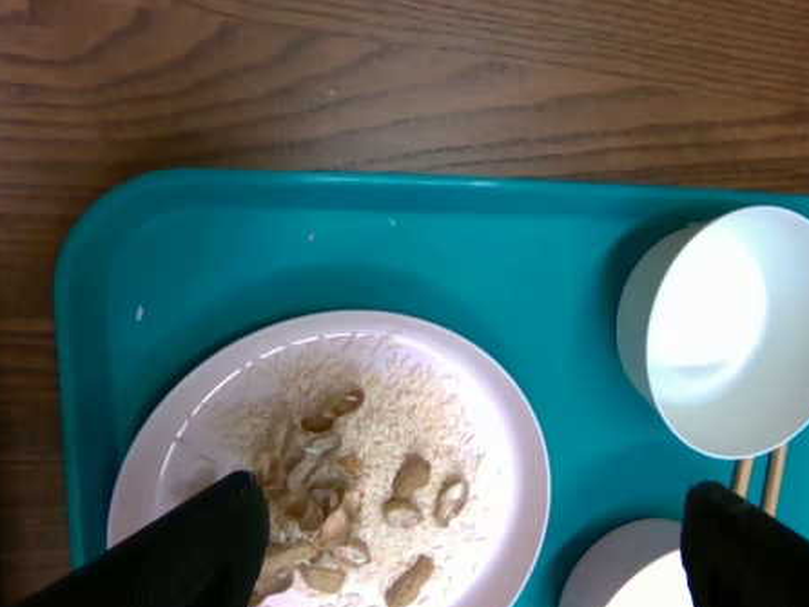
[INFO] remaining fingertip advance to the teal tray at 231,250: 15.3 cm.
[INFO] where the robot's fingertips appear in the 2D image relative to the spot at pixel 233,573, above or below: Above.
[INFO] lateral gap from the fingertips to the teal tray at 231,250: Left by 10.0 cm.
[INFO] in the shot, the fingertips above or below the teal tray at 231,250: Below.
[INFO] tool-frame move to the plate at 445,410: Left by 1.4 cm, down by 9.3 cm, forward by 14.7 cm.
